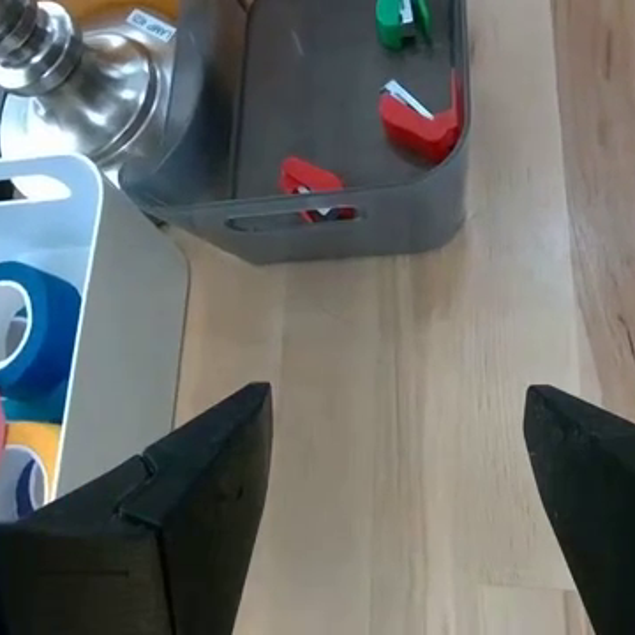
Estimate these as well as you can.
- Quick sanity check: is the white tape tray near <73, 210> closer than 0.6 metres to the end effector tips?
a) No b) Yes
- b
